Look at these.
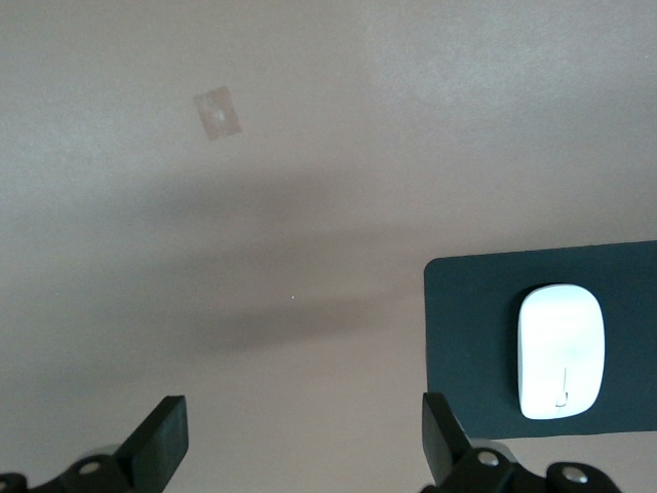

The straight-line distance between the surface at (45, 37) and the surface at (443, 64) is 25cm.
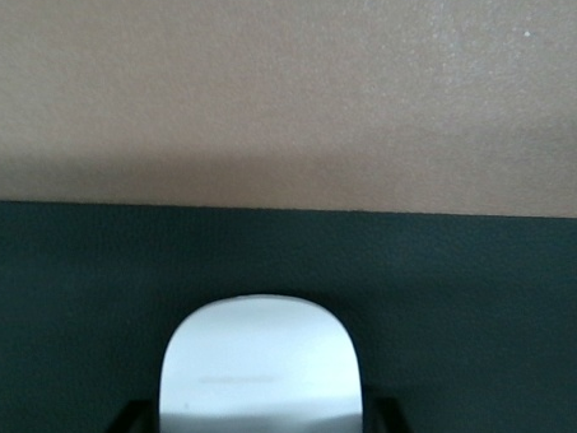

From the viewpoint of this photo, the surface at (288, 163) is 14cm away.
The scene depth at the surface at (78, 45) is 14cm.
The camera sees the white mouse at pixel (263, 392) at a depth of 14cm.
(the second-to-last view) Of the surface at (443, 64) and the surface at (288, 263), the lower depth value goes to the surface at (443, 64).
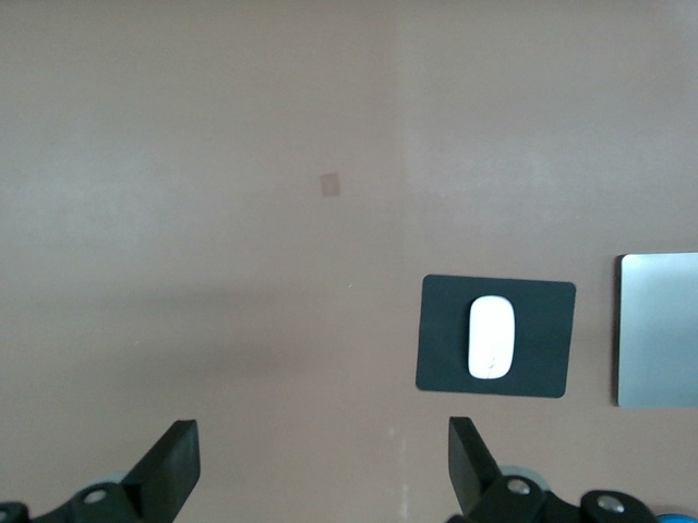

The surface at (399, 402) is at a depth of 59cm.
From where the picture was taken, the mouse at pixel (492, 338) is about 55cm away.
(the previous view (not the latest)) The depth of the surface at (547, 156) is 15cm.
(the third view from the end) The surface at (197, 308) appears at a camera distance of 30cm.
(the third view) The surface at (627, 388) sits 57cm from the camera.
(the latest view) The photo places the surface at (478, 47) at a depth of 54cm.
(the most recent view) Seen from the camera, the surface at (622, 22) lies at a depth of 53cm.
